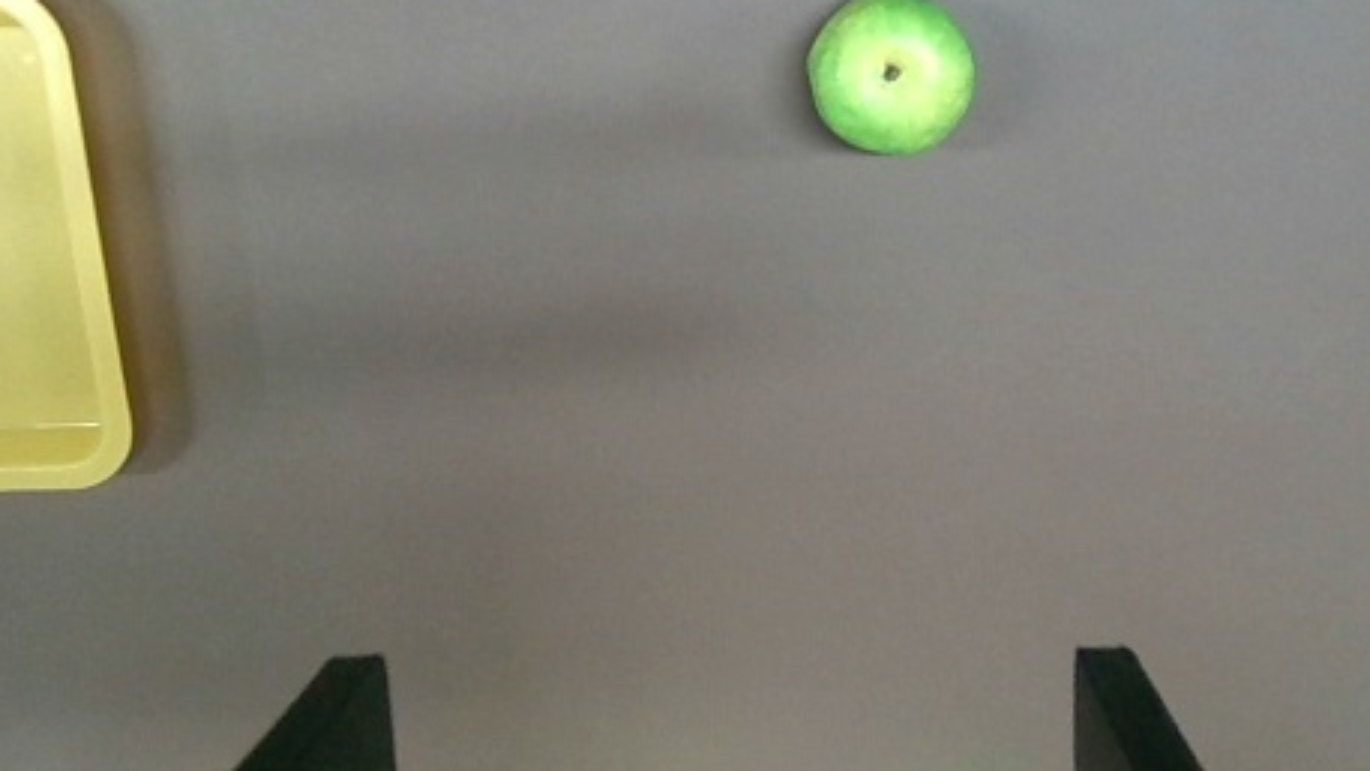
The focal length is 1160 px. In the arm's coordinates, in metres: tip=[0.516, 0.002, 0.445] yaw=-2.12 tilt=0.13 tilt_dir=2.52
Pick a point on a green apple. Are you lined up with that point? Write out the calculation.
Green apple: pixel (894, 67)
Spot straight below the gripper: (788, 157)
Offset right in the picture: about 0.050 m
Offset up in the picture: about 0.052 m
Picture right, in the arm's axes = (cos(yaw), sin(yaw)) = (cos(-2.12), sin(-2.12)) = (-0.522, -0.853)
Picture up, in the arm's axes = (-sin(yaw), cos(yaw)) = (0.853, -0.522)
Move = offset right * picture right + offset up * picture up = 0.050 * (-0.522, -0.853) + 0.052 * (0.853, -0.522) = (0.018, -0.070) m
New position = tip + move = (0.516, 0.002) + (0.018, -0.070) = (0.534, -0.068) m
Distance to move = sqrt(0.018^2 + (-0.070)^2) = 0.072 m
Lined up (within 0.02 m)? 0.072 >= 0.02, so no
